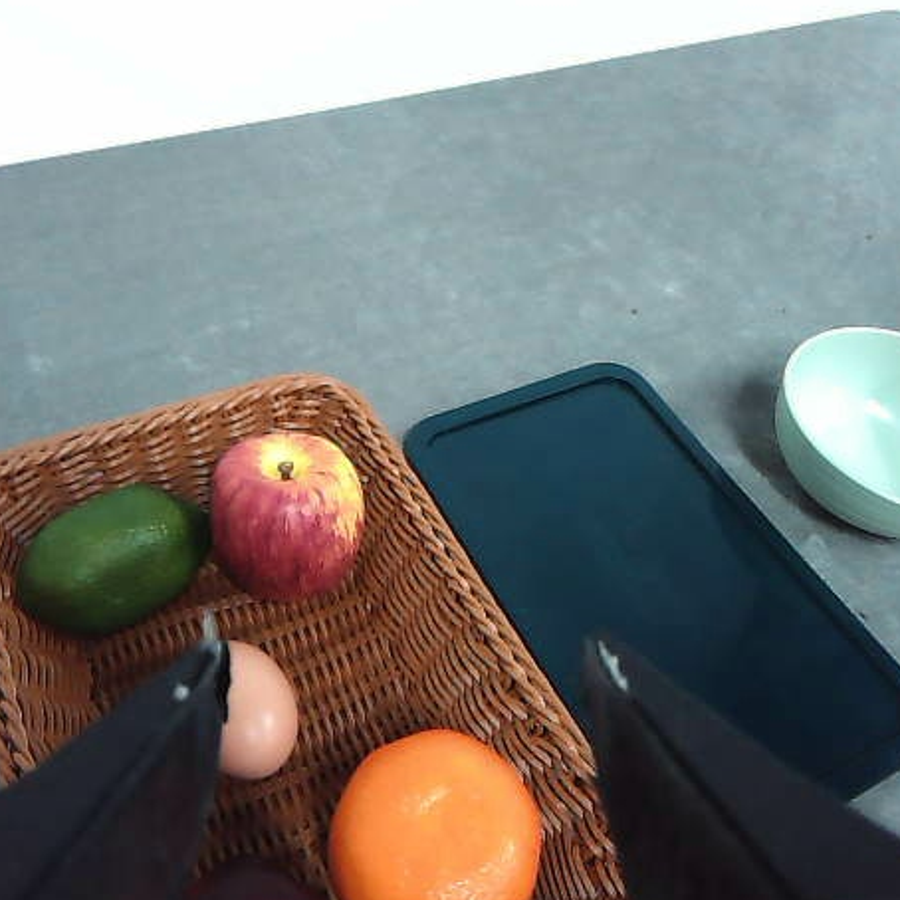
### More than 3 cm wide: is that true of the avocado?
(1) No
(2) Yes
2

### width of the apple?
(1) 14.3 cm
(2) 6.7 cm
2

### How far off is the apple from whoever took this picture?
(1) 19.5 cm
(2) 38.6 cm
2

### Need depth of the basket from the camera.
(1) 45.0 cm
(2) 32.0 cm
1

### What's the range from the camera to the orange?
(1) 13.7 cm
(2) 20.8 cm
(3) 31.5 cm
3

